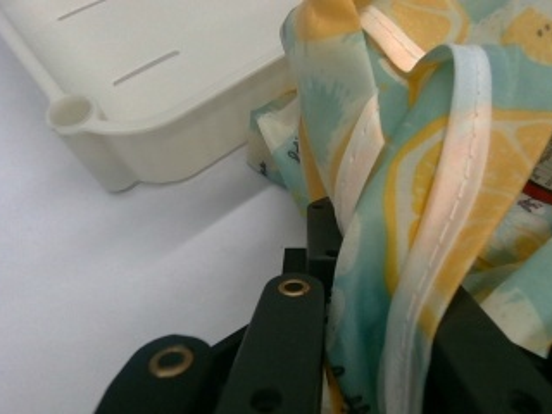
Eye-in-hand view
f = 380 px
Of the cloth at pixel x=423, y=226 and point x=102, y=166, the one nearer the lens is the cloth at pixel x=423, y=226.
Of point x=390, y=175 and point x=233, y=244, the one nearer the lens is point x=390, y=175.
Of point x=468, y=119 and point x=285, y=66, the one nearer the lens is point x=468, y=119.
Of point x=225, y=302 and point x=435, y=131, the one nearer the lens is point x=435, y=131.
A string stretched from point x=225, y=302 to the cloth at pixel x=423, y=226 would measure 0.08 meters.
